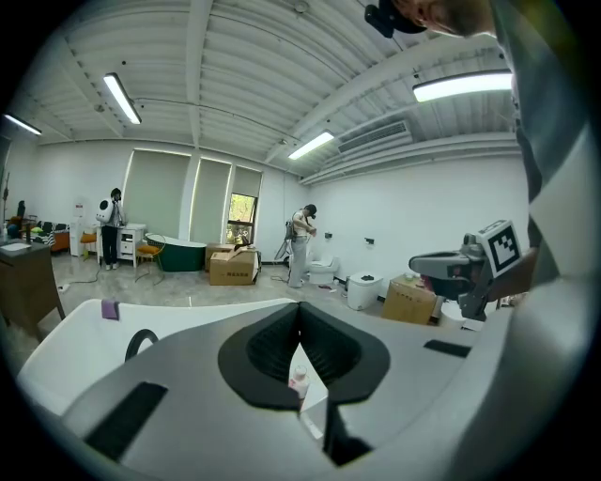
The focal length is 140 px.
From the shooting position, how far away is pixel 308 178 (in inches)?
142.00

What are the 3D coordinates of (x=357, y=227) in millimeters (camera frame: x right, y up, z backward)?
(1180, 224, -2819)

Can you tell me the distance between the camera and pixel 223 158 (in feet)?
9.48

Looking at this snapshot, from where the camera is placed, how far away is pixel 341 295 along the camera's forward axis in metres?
2.43

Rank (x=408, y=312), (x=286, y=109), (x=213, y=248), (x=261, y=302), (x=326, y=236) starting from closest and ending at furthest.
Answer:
(x=261, y=302) → (x=408, y=312) → (x=286, y=109) → (x=213, y=248) → (x=326, y=236)

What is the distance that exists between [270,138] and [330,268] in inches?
116.42

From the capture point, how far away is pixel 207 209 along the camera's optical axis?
2921 mm

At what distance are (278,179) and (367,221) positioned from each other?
260.4cm

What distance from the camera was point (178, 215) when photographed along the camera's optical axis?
2.54m

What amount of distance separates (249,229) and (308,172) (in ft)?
7.73

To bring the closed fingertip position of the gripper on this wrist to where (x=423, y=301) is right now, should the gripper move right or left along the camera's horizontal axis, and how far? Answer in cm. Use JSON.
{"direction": "right", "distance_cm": 127.3}

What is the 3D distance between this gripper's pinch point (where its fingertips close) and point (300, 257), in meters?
2.41

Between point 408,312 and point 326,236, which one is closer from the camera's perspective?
point 408,312

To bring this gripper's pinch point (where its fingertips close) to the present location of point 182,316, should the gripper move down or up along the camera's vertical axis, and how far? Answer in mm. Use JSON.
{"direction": "down", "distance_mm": 401}

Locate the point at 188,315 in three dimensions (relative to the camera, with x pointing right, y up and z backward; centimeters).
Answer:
(-65.9, -45.2, -64.3)

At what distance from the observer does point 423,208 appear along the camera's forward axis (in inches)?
70.32

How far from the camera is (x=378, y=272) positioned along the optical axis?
2.34 meters

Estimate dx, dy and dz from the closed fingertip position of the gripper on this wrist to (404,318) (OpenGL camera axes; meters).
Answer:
(1.168, -0.861, -1.157)

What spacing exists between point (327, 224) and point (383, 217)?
1463mm

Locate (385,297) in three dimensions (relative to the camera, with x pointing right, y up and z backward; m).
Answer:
(1.491, -1.035, -2.165)

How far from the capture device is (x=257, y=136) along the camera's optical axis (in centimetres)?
242.6

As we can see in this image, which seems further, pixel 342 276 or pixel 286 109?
pixel 342 276

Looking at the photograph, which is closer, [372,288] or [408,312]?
[408,312]

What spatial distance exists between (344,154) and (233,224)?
10.026 feet

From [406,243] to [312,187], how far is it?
10.089 feet

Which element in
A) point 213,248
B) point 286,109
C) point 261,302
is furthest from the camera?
point 213,248

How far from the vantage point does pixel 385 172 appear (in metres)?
2.34
